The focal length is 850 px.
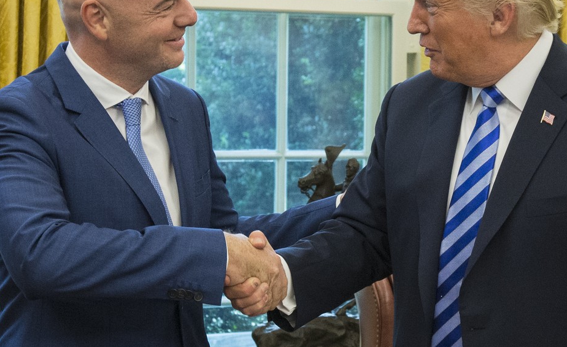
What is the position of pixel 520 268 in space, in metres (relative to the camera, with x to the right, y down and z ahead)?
(0.41, 0.17, 1.49)

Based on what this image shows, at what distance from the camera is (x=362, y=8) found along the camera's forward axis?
11.0 feet

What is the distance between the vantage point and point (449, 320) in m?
1.59

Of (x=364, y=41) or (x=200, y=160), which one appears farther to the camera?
(x=364, y=41)

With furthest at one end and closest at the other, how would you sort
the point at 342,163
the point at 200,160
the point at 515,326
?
the point at 342,163 > the point at 200,160 > the point at 515,326

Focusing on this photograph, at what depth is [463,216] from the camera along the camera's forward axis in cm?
159

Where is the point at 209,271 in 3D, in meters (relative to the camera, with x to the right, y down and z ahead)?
(-0.14, 0.18, 1.55)

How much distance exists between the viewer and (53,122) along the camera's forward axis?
1.63 metres

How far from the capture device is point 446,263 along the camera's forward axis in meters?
1.60

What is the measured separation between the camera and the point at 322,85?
134 inches

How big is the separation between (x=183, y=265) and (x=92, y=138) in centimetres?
32

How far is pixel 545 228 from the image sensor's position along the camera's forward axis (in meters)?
1.48

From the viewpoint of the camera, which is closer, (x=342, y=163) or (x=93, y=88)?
(x=93, y=88)

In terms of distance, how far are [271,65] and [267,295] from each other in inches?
67.4

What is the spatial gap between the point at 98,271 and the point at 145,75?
19.2 inches

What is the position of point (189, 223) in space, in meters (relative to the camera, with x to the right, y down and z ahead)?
(-0.19, 0.10, 1.73)

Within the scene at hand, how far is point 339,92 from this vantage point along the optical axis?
135 inches

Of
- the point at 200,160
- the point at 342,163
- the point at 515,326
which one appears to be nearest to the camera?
the point at 515,326

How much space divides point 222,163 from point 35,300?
5.71 ft

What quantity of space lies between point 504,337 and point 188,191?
0.69 m

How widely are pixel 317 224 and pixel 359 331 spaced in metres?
0.65

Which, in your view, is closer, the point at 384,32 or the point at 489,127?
the point at 489,127

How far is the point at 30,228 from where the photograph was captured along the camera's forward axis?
148cm
